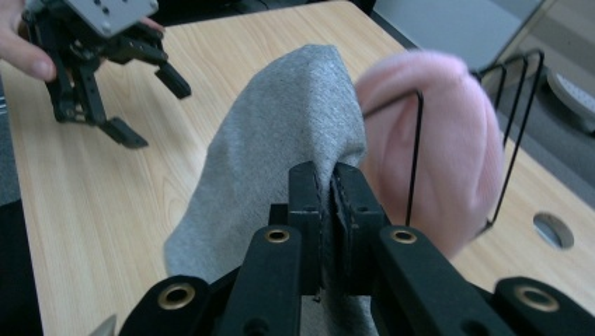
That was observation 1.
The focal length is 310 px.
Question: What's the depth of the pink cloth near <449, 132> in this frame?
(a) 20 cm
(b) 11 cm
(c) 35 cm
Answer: a

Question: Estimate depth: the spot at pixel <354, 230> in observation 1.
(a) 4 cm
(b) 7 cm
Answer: b

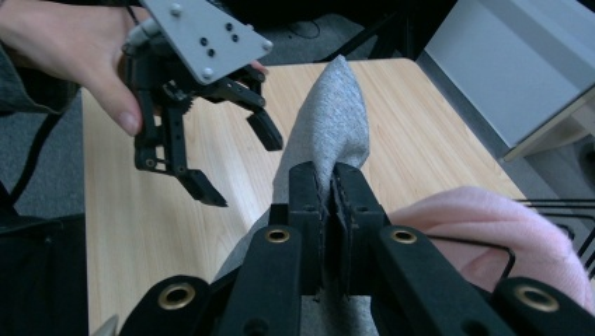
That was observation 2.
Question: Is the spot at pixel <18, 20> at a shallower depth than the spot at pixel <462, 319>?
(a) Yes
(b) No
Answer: b

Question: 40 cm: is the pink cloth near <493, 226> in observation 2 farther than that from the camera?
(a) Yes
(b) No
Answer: b

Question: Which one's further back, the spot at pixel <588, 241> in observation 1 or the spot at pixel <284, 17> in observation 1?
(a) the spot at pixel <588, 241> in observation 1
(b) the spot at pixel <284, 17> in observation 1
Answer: b

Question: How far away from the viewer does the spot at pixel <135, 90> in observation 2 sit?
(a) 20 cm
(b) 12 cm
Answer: a

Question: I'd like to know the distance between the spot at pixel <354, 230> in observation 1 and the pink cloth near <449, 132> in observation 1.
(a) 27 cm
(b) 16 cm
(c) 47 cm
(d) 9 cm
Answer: b

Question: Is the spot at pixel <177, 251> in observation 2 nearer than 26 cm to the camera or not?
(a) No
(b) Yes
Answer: a

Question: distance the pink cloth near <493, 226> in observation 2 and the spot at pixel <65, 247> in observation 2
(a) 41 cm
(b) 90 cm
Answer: a

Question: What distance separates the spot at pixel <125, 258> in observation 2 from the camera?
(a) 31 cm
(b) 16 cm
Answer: a

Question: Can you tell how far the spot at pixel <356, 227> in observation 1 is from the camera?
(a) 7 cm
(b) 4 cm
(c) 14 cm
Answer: a

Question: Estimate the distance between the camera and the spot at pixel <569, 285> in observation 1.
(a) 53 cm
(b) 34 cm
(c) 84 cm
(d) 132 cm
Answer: b

